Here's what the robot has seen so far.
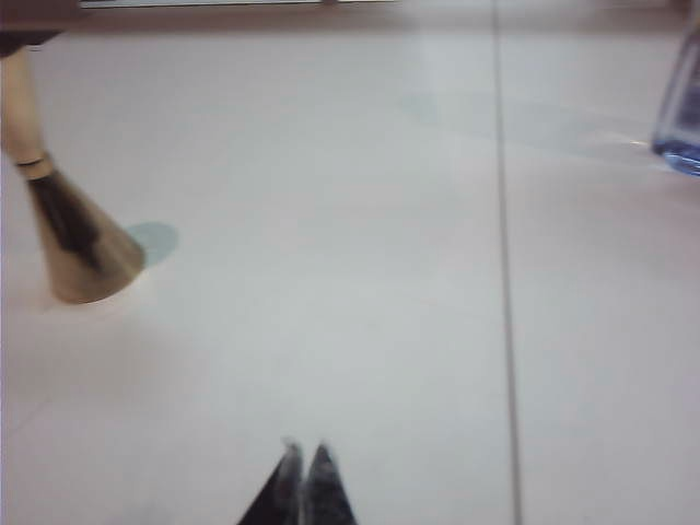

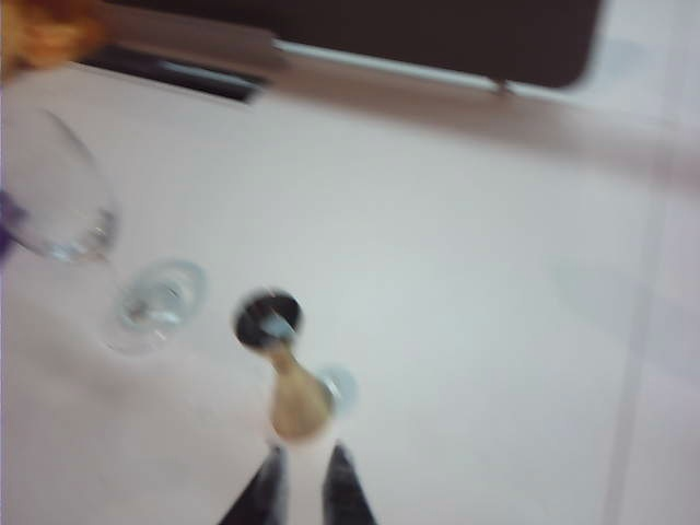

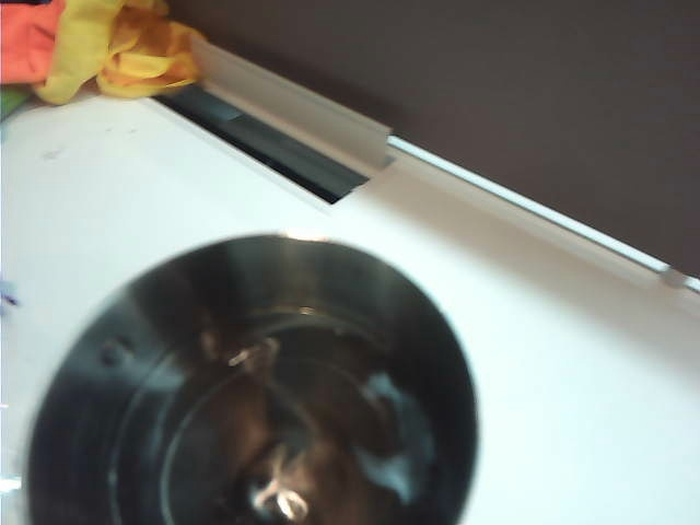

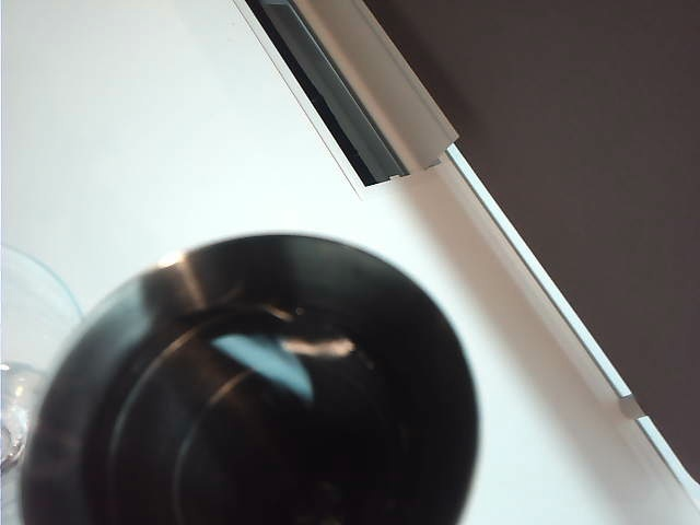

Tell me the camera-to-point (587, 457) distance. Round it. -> 45 cm.
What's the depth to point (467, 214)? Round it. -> 54 cm.
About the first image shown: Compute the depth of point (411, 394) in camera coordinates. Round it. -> 21 cm.
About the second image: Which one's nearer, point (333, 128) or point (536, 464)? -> Point (536, 464).
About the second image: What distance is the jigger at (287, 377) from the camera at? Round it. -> 35 cm.
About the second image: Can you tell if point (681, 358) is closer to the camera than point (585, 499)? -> No.
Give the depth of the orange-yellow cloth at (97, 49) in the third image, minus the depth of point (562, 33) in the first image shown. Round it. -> 16 cm.
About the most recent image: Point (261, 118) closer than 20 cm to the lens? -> No.
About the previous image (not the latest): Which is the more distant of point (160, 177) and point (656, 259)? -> Point (160, 177).
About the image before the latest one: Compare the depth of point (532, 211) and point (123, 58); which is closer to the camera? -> Point (532, 211).
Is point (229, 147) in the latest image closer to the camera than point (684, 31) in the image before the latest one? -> No.
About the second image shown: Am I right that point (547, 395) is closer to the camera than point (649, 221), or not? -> Yes.
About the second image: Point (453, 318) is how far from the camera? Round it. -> 45 cm.
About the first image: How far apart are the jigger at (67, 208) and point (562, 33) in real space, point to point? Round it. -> 48 cm.
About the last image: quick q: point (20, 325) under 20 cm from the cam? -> No.
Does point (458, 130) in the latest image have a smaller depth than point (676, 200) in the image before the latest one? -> No.
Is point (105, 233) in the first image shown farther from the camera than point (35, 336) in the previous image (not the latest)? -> No.
